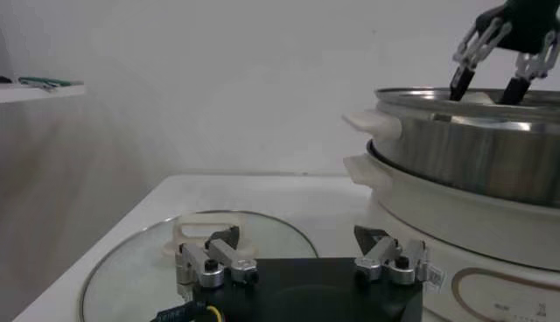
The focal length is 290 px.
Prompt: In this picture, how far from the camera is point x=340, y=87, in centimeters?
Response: roughly 63.3 centimeters

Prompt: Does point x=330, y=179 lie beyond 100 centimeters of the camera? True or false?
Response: false

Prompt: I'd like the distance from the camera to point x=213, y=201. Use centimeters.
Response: roughly 55.1 centimeters

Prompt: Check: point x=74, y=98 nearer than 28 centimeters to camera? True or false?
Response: false

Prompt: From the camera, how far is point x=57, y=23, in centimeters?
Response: roughly 59.5 centimeters

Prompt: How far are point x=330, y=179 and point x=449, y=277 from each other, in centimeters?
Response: roughly 41.8 centimeters

